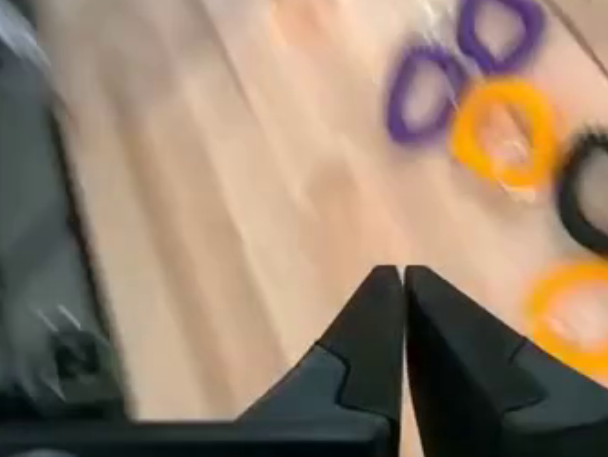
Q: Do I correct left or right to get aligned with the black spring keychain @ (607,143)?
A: Easy: right.
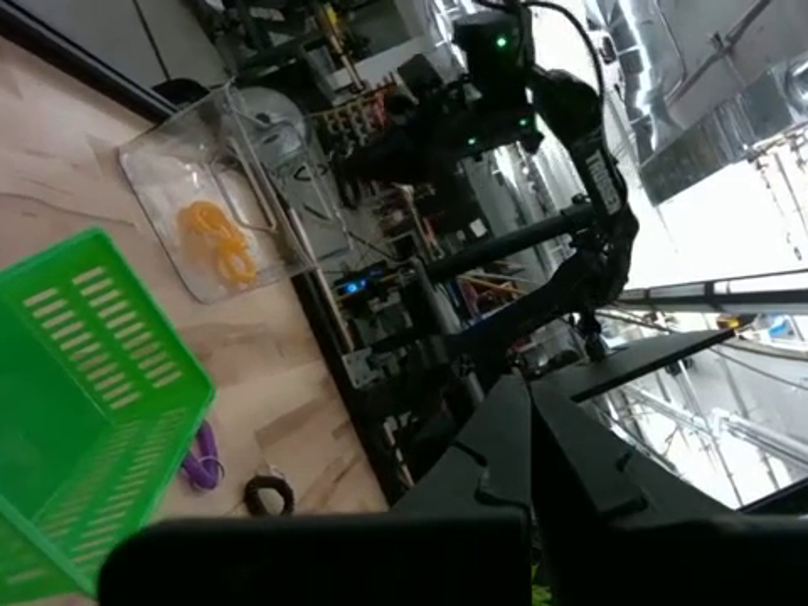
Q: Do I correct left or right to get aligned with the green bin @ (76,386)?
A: Easy: left.
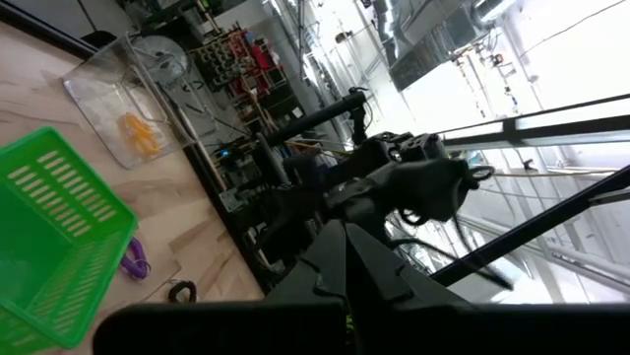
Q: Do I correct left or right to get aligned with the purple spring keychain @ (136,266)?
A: Easy: left.
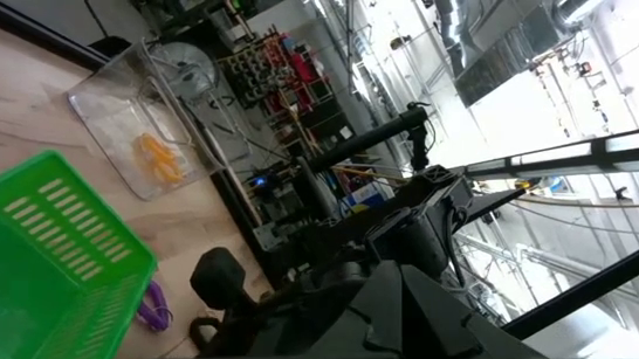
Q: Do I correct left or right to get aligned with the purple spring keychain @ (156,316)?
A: Easy: left.
